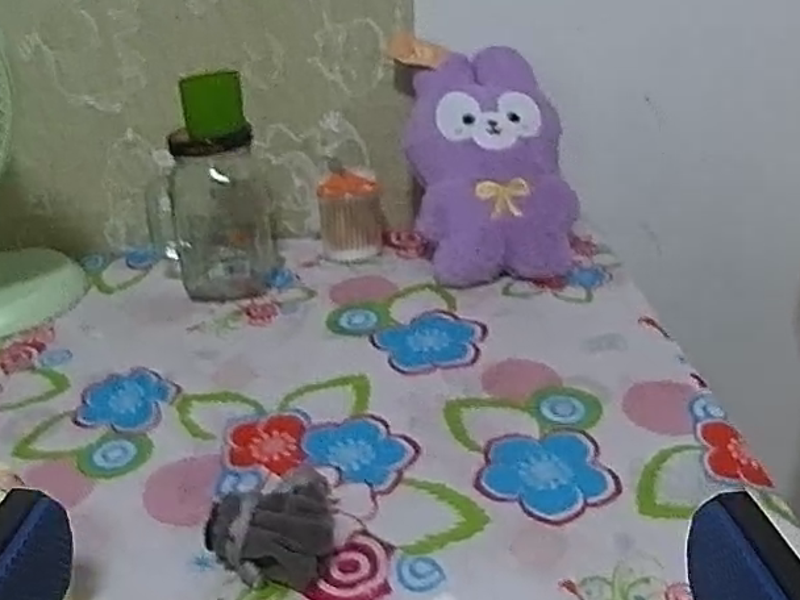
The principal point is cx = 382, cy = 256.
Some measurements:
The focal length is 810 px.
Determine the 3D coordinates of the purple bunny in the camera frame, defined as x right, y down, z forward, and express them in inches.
(3.8, -3.2, 26.4)
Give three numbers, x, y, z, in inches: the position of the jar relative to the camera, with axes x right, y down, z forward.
(-5.1, -1.5, 26.3)
